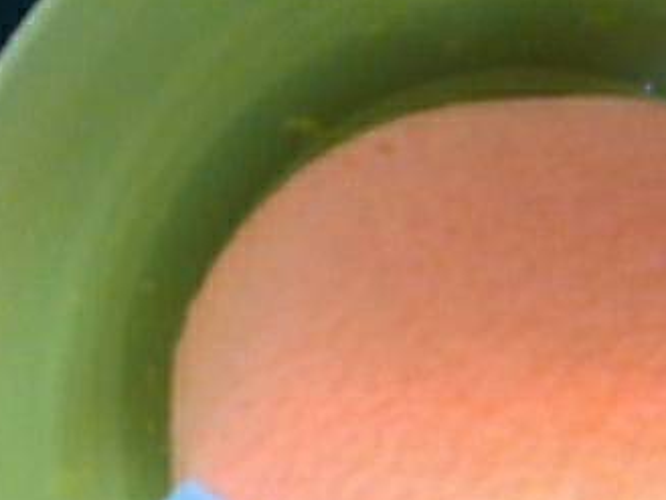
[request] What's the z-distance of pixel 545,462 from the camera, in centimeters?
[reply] That's 8.8 centimeters.
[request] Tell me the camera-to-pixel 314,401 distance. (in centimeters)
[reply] Approximately 9.5 centimeters.
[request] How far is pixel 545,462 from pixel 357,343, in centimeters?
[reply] Close to 1.7 centimeters.
